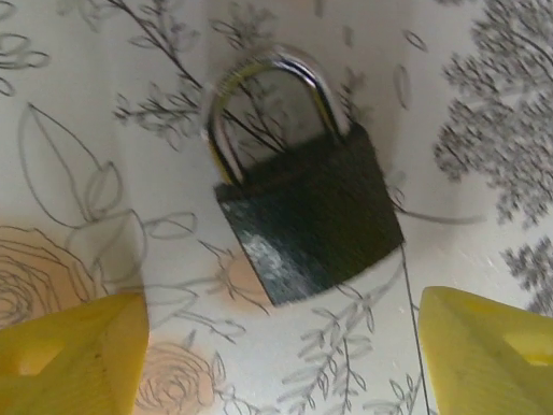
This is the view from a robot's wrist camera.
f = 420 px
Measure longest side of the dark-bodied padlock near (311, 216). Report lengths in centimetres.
roughly 4.8 centimetres

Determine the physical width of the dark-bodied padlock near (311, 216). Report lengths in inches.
roughly 1.2 inches

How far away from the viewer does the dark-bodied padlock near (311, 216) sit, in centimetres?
roughly 8.0 centimetres

